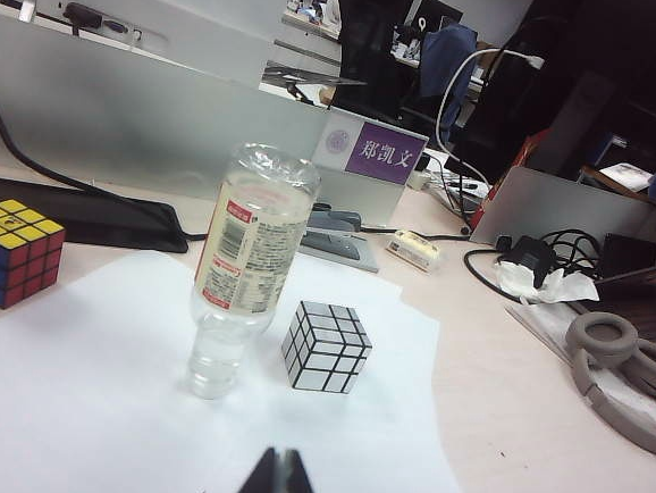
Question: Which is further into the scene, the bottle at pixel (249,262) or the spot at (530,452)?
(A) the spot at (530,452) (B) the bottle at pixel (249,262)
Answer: (A)

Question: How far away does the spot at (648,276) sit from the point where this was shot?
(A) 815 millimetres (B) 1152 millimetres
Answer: (A)

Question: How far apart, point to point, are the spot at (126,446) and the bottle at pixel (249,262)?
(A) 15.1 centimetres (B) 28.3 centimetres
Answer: (A)

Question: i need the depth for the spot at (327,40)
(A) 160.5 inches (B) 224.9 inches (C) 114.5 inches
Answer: (A)

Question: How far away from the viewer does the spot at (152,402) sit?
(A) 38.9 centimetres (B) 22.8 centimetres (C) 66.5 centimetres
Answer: (A)

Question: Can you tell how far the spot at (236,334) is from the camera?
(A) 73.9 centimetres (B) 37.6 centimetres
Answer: (B)

